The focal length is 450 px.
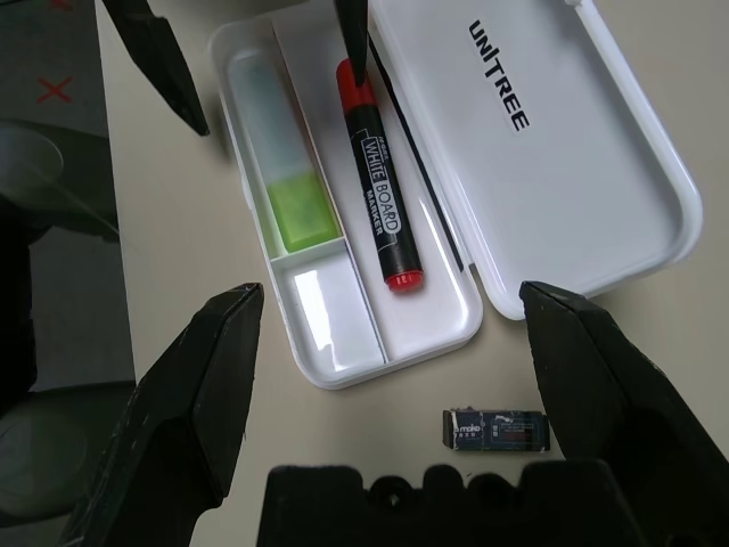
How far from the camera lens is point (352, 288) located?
21.0cm

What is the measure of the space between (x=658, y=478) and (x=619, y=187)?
0.347 ft

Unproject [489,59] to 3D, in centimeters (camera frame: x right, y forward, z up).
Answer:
(5.5, 18.7, 8.9)

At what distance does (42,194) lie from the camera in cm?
37.1

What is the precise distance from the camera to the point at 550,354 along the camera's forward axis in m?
0.104

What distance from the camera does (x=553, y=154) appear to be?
0.168m

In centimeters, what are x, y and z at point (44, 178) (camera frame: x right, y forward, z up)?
(-26.1, 37.2, 7.9)

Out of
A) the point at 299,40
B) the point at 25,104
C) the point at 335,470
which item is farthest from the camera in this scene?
the point at 25,104

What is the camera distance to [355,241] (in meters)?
0.215

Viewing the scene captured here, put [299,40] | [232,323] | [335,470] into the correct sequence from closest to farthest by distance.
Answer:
[335,470], [232,323], [299,40]

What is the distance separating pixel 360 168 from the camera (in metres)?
0.217

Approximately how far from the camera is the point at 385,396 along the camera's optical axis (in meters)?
0.198

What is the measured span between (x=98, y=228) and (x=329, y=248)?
31.6cm

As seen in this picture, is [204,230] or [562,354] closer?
[562,354]

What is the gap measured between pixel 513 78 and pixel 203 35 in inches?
6.87

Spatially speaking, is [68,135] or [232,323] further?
[68,135]

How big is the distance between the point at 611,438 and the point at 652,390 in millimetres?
11

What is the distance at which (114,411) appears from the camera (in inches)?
14.08

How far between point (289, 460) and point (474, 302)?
0.106 meters

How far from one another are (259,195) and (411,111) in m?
0.087

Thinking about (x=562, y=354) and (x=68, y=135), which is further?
(x=68, y=135)

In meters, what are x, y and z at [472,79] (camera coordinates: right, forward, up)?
(0.050, 0.196, 0.085)

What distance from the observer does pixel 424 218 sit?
216 millimetres
